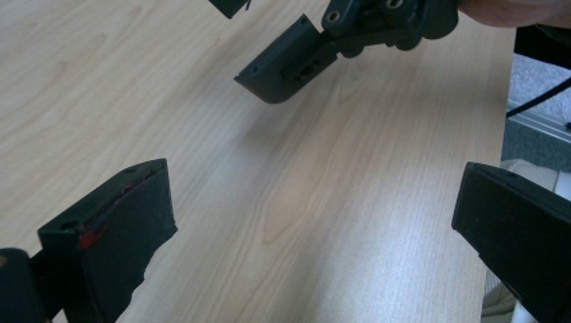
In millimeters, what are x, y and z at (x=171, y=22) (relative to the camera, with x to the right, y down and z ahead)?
(-110, -135, 280)

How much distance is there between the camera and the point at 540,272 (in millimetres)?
66

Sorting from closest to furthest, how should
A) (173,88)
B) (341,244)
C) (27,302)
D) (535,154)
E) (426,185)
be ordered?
(27,302), (341,244), (426,185), (173,88), (535,154)

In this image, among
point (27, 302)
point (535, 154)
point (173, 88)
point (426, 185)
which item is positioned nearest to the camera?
point (27, 302)

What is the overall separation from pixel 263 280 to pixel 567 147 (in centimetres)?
141.9

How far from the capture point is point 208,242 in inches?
6.88

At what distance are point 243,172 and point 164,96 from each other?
0.095 meters

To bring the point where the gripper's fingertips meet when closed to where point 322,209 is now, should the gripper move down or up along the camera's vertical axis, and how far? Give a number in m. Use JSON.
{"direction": "down", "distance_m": 0.023}

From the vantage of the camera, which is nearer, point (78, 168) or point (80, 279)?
point (80, 279)

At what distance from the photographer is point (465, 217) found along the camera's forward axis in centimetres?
8.7

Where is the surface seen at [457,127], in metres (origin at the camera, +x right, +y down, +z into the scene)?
(0.137, -0.028, 0.232)

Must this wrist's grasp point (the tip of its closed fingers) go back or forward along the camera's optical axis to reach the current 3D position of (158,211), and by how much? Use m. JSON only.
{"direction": "back", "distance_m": 0.035}

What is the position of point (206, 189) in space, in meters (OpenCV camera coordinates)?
(-0.052, 0.018, 0.193)

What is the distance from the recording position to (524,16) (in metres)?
0.176

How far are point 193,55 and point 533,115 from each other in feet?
4.631

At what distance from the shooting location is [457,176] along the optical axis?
0.208m

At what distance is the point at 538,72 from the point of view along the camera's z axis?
1285 millimetres

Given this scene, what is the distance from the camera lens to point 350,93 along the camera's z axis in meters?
0.244

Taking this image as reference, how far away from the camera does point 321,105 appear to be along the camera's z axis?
9.26 inches

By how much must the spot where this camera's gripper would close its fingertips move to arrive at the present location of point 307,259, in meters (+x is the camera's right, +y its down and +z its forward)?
(0.003, 0.050, 0.059)

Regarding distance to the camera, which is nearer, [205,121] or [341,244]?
[341,244]

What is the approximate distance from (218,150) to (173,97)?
0.064m

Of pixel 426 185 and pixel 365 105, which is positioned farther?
pixel 365 105

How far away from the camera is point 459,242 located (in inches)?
7.21

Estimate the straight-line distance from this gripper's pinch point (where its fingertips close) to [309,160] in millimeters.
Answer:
95

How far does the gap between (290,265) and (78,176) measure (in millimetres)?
151

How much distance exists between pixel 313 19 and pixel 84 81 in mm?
215
